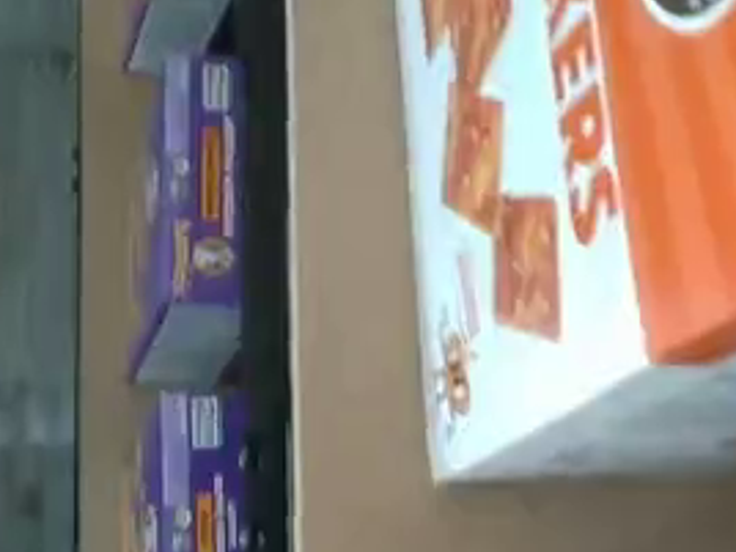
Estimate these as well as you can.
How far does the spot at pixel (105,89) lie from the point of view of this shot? The camera is 109.5 cm from the spot at pixel (105,89).
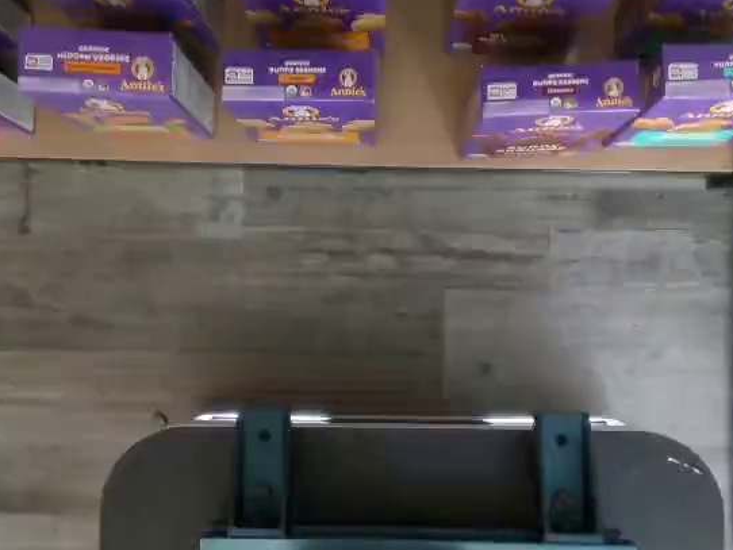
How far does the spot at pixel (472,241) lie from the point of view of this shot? The camera is 99.4 cm from the spot at pixel (472,241).
